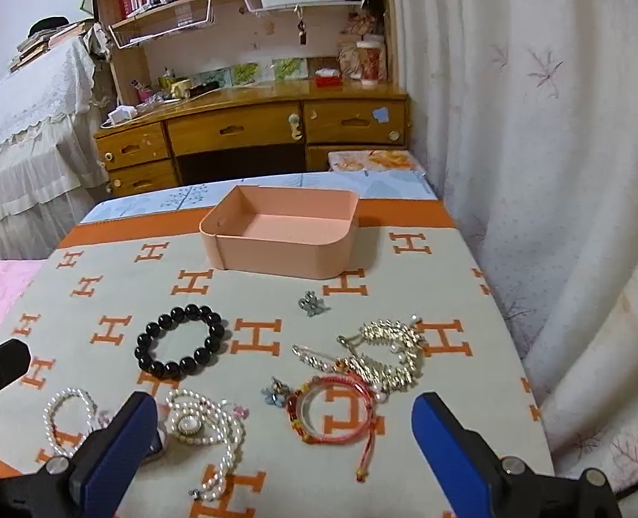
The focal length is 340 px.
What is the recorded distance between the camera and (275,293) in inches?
13.65

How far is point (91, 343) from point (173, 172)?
1.02 metres

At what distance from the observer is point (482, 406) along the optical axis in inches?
8.96

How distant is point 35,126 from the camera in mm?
998

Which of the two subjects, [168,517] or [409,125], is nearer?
[168,517]

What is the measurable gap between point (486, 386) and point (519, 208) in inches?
10.44

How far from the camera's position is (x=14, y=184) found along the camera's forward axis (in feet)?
3.45

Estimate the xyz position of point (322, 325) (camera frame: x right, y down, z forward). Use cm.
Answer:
(0.4, 6.2, 30.8)

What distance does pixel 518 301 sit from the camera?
0.45 metres

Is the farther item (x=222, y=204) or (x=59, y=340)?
(x=222, y=204)

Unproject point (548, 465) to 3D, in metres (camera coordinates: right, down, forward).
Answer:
(0.185, 0.149, 0.176)

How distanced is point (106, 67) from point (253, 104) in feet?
2.62

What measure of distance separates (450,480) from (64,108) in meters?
1.60

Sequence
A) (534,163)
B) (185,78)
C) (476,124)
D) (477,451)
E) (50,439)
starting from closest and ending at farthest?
(477,451), (50,439), (534,163), (476,124), (185,78)

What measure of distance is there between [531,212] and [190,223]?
486 mm

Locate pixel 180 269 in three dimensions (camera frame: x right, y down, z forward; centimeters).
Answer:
(-17.0, 1.1, 39.0)

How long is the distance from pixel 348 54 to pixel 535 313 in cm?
124.9

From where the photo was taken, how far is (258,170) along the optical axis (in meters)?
1.23

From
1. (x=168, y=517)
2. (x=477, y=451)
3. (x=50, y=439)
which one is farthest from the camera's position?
(x=50, y=439)

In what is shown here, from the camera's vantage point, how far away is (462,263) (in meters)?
0.37

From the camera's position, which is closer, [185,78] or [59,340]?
[59,340]

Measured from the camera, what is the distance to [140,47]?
4.078 ft

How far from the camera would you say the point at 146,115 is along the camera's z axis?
1105mm
